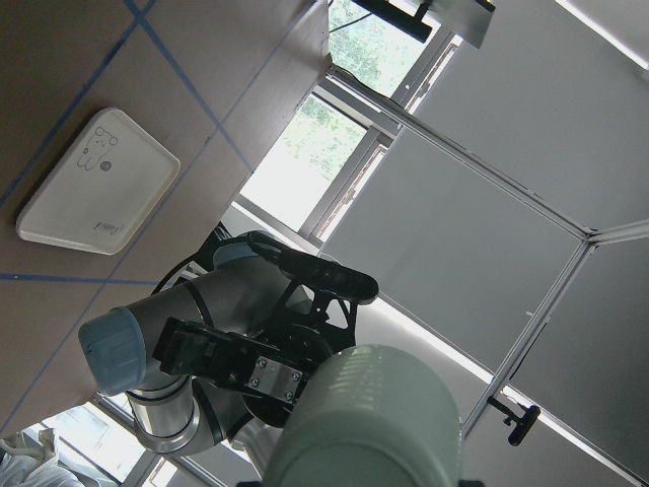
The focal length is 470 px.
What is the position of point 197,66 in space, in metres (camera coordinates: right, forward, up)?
(-0.211, 0.779, 0.296)

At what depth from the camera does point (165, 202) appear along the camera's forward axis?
990 millimetres

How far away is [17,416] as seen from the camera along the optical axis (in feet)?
3.280

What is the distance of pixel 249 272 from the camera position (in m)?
0.496

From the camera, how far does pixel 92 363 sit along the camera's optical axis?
41.5 cm

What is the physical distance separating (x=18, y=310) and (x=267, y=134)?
74.2 cm

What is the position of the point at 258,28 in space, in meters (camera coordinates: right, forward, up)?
(-0.124, 0.878, 0.404)

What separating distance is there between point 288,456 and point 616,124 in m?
2.139

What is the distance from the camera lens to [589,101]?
73.33 inches

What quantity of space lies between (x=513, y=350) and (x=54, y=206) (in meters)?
1.187

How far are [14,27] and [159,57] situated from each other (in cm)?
24.0

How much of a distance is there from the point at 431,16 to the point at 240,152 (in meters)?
0.585

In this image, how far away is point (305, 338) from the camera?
0.371 meters

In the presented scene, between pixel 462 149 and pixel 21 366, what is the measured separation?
3.946ft

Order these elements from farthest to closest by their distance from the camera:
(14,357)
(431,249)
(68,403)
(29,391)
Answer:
(431,249) > (68,403) > (29,391) > (14,357)

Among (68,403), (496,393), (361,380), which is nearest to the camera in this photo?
(361,380)

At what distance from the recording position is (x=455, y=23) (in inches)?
43.72

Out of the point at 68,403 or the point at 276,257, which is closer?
the point at 276,257

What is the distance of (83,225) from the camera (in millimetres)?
769

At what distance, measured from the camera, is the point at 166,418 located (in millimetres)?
535

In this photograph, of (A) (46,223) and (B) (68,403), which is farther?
(B) (68,403)

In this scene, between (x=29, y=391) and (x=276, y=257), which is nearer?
(x=276, y=257)

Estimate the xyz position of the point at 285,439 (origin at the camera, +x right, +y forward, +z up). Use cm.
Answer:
(-1.3, 15.5, -6.4)
